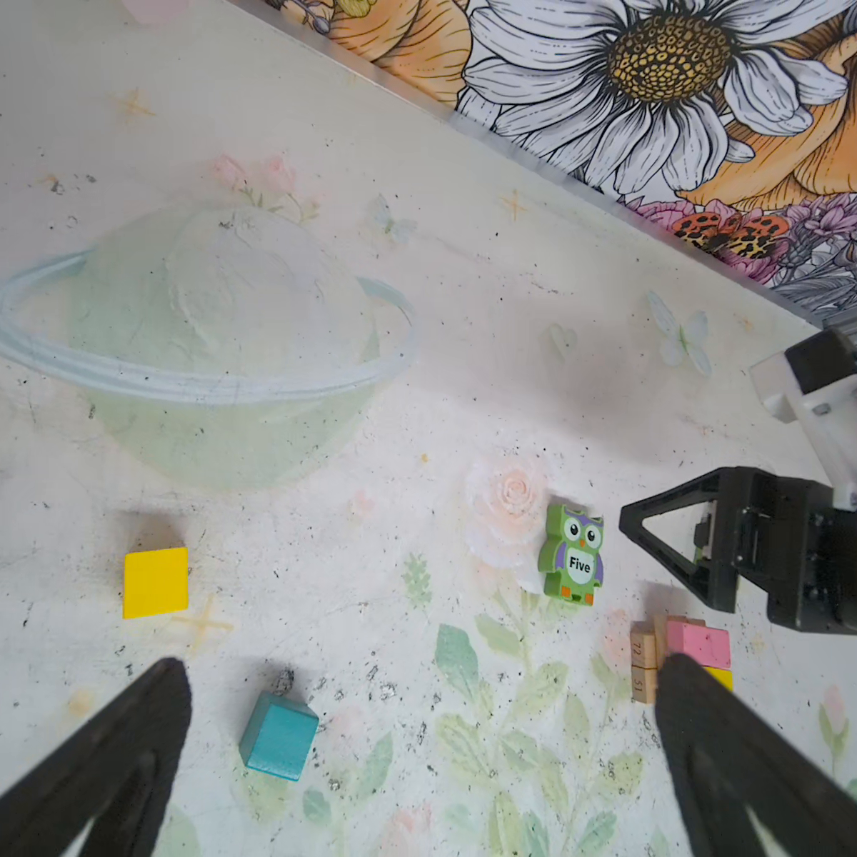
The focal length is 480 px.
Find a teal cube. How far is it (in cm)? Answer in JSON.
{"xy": [278, 736], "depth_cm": 26.0}
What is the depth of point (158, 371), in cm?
30.2
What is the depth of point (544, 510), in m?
0.414
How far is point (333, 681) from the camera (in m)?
0.307
